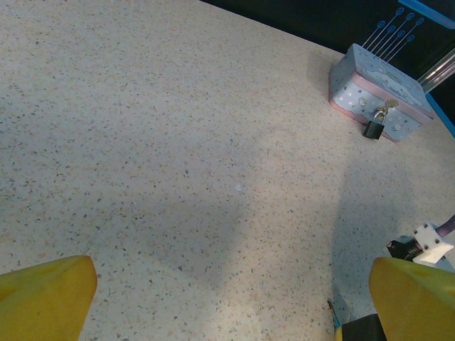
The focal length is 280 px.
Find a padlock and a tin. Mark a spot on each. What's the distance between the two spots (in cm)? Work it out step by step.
Padlock: pixel (372, 128), depth ≈ 50.0 cm
Tin: pixel (370, 84), depth ≈ 46.9 cm
Difference in the image plane ≈ 7.5 cm
Depth difference = 50.0 − 46.9 = 3.1 cm
Straight-line distance = √(difference in the image plane² + depth difference²) = √(7.5² + 3.1²) = 8.1 cm
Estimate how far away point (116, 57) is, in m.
0.360
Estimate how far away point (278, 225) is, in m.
0.319
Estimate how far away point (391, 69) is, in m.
0.543
